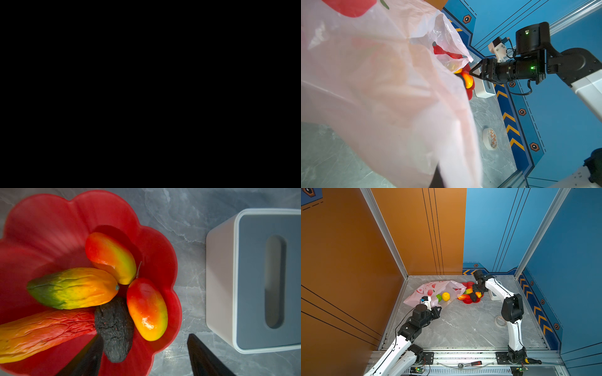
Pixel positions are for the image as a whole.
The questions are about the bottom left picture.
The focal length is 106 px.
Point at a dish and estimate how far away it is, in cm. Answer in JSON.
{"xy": [114, 207], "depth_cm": 13.4}
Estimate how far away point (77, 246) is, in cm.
16.6
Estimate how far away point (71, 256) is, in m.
0.170
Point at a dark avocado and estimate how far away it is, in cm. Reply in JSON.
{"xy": [115, 326], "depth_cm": 13.7}
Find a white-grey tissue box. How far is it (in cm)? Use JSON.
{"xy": [260, 279], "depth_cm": 14.0}
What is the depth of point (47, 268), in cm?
16.2
